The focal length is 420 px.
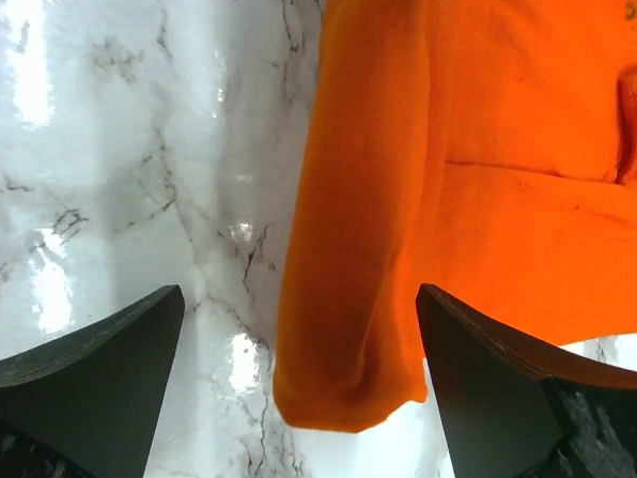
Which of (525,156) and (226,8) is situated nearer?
(226,8)

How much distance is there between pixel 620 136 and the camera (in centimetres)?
21.9

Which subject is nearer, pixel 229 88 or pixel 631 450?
pixel 631 450

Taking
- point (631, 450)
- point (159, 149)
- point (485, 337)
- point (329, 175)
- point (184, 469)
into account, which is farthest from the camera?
point (184, 469)

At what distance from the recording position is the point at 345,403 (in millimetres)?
141

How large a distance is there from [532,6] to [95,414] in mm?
228

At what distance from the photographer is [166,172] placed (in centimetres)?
15.8

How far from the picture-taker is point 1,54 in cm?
13.7

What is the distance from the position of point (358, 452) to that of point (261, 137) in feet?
0.511

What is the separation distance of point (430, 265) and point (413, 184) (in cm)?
7.1

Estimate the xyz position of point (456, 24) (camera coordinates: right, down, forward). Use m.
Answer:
(0.058, -0.090, 0.176)

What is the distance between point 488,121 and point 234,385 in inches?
6.45

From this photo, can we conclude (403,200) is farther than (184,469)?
No

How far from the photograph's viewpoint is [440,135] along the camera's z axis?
181 mm

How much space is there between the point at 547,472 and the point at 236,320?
128mm

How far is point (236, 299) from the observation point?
0.174 m

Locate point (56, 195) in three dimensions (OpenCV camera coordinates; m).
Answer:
(-0.094, -0.016, 0.148)

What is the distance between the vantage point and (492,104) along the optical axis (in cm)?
19.2

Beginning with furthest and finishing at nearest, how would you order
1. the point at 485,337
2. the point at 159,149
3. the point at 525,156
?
1. the point at 525,156
2. the point at 159,149
3. the point at 485,337

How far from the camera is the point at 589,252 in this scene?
0.224 m

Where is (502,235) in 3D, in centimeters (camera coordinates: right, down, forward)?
(9.0, -0.2, 20.5)

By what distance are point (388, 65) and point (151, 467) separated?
0.587ft

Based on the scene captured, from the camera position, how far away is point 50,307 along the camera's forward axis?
152 mm
